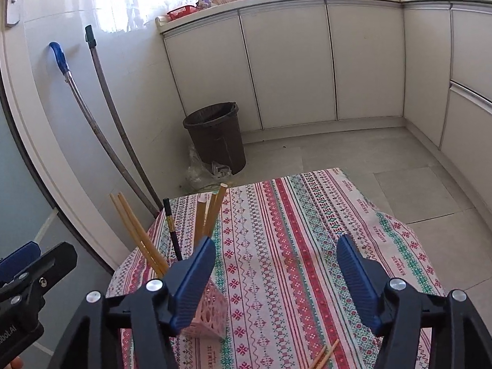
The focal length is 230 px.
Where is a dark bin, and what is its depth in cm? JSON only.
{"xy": [214, 128], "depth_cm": 87.6}
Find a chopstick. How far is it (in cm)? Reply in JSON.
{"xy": [148, 258], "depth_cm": 24.4}
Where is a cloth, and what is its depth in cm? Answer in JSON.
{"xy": [277, 229], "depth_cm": 40.8}
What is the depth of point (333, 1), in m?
0.761
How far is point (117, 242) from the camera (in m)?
0.438
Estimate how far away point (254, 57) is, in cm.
94.3
